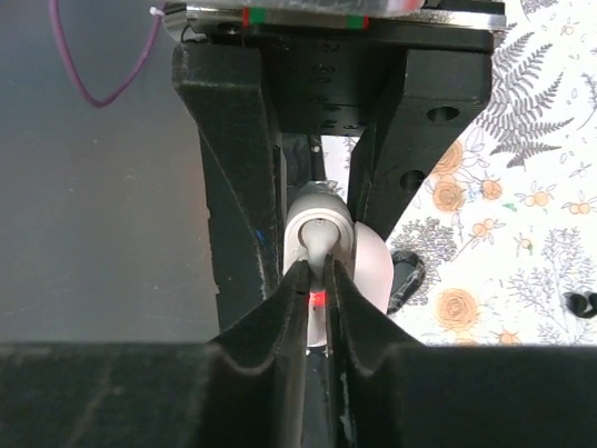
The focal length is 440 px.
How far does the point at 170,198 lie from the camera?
48.8cm

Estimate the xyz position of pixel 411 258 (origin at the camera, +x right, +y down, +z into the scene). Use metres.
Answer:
(0.103, 0.031, 0.393)

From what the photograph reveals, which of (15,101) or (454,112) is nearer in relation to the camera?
(454,112)

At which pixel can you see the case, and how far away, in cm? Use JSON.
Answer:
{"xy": [300, 220], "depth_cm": 14.8}

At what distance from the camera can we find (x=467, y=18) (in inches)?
4.01

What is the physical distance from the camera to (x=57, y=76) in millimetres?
534

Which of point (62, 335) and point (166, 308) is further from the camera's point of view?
point (62, 335)

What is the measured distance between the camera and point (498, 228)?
39.2 centimetres

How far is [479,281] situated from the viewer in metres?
0.40

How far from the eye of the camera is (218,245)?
0.47 m

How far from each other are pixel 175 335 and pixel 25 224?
24.1cm

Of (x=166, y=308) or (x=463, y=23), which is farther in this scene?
(x=166, y=308)

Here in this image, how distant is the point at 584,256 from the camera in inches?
14.65

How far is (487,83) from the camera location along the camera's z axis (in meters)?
0.10

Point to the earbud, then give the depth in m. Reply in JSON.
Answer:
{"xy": [319, 235], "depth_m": 0.147}

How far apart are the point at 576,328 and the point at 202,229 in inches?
14.70

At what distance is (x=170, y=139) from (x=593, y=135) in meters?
0.42

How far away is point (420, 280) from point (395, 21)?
323mm

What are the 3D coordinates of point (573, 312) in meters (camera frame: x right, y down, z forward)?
(0.242, 0.079, 0.372)
